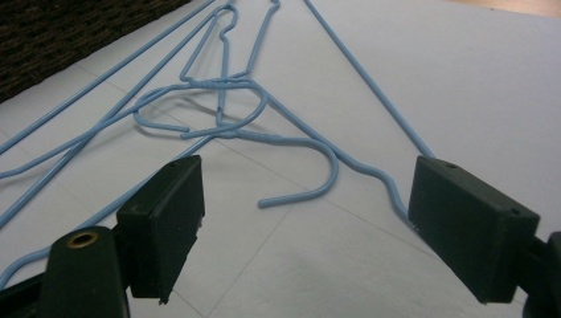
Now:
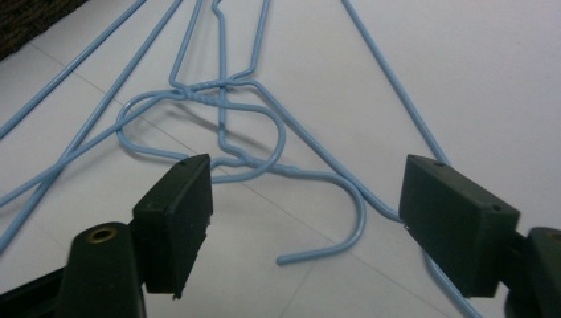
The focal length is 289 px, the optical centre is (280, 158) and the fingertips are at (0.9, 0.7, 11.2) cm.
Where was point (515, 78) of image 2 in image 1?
[469, 71]
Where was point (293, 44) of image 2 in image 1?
[283, 55]
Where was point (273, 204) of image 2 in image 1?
[258, 164]
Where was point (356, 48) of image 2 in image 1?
[335, 56]
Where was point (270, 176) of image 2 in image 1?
[257, 144]
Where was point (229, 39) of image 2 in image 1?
[231, 54]
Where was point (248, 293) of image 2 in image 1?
[231, 230]
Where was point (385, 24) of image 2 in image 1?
[359, 40]
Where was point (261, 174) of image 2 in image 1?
[249, 142]
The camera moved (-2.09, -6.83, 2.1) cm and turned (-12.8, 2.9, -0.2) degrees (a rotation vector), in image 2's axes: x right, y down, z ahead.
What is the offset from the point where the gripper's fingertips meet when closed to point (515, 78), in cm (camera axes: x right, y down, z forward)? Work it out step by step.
In image 1: (469, 71)
Lens distortion: small
With the camera's turn undone = (469, 71) rotated by (12.8, -2.9, 0.2) degrees = (466, -1)
Shift in y = -1 - 78 = -79 px
Pixels from centre = -1 - 158 = -159 px
Depth = (focal length · move down - pixels from centre · move ahead) / shift = (289 · (-6.83) - (-159) · 2.1) / (-79) = (-1973.87 - (-333.9)) / (-79) = -1639.97 / (-79) = 20.8 cm
Right of the camera ≈ 17.2 cm
Down from the camera ≈ -5.8 cm
Offset = (right, down, depth) - fingertips = (17.2, -5.8, 20.8) - (0.9, 0.7, 11.2) = (16.3, -6.5, 9.6) cm
Between the fingers? no
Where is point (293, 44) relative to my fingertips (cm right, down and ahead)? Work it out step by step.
In image 1: (283, 55)
Lens distortion: small
With the camera's turn undone = (283, 55) rotated by (12.8, -2.9, 0.2) degrees = (268, -26)
Shift in y = -26 - 44 = -70 px
Pixels from centre = -26 - 158 = -184 px
Depth = (focal length · move down - pixels from centre · move ahead) / shift = (289 · (-6.83) - (-184) · 2.1) / (-70) = (-1973.87 - (-386.4)) / (-70) = -1587.47 / (-70) = 22.7 cm
Right of the camera = (x - centre x) · depth / focal length = (293 - 280) · 22.7 / 289 = 1.0 cm
Down from the camera = (y - centre y) · depth / focal length = (44 - 158) · 22.7 / 289 = -9.0 cm
Offset = (right, down, depth) - fingertips = (1.0, -9.0, 22.7) - (0.9, 0.7, 11.2) = (0.1, -9.7, 11.5) cm
Between the fingers? no
